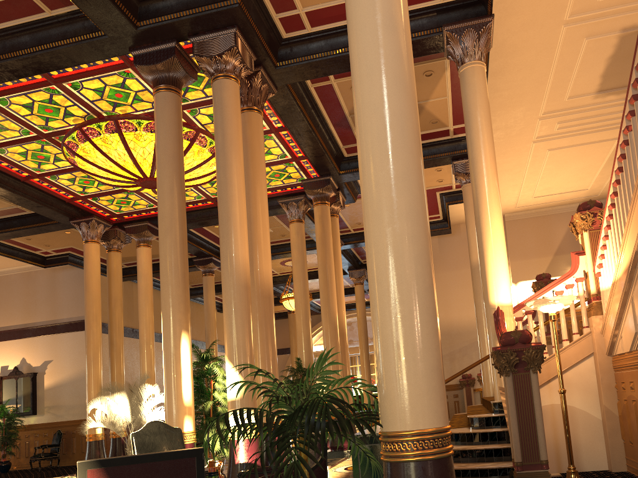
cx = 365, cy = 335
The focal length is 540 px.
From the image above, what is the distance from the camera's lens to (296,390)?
2.94 m

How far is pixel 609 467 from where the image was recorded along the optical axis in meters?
6.40

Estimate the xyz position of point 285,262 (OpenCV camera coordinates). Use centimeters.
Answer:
(-271, -258, 1909)

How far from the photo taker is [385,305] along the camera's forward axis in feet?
8.89

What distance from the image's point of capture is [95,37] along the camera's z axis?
681 centimetres

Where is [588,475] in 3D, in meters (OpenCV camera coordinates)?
(2.62, 1.61, 6.20)

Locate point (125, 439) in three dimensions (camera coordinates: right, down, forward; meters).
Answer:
(-5.63, 2.49, 12.98)

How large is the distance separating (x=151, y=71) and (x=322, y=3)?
238 cm

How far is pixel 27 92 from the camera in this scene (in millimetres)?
8188

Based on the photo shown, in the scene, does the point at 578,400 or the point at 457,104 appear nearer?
the point at 578,400

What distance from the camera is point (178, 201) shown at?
22.7 ft

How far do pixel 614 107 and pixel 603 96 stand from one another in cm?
63

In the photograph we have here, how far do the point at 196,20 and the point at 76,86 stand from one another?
2.72m

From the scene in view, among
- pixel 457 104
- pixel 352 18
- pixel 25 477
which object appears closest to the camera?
pixel 352 18

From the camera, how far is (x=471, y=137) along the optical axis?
279 inches

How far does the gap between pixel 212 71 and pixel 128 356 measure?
44.5ft

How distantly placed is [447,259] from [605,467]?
36.7 feet

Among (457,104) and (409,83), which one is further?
(457,104)

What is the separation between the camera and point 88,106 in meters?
8.66

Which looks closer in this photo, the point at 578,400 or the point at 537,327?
the point at 578,400

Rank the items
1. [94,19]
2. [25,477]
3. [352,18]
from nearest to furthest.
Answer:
1. [352,18]
2. [94,19]
3. [25,477]

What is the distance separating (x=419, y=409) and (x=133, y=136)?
8.68 metres

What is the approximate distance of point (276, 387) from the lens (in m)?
2.99
